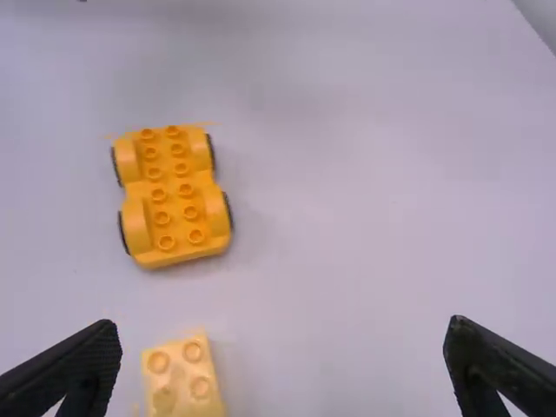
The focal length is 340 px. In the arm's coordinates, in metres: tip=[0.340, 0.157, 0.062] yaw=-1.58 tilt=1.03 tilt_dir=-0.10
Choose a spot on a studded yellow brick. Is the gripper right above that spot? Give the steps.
Studded yellow brick: at (178, 368)
Where the gripper would land: (252, 380)
Error right in the picture ~ -0.036 m
Error up in the picture ~ 0.002 m
Picture right, in the arm's axes = (cos(yaw), sin(yaw)) = (cos(-1.58), sin(-1.58)) = (-0.009, -1.000)
Picture up, in the arm's axes = (-sin(yaw), cos(yaw)) = (1.000, -0.009)
Move = error right * picture right + error up * picture up = -0.036 * (-0.009, -1.000) + 0.002 * (1.000, -0.009) = (0.002, 0.036) m
Goal = tip + move = (0.340, 0.157) + (0.002, 0.036) = (0.342, 0.193) m
Distance to move = sqrt(0.002**2 + 0.036**2) = 0.036 m
Lined up (within 0.02 m)? 0.036 >= 0.02, so no
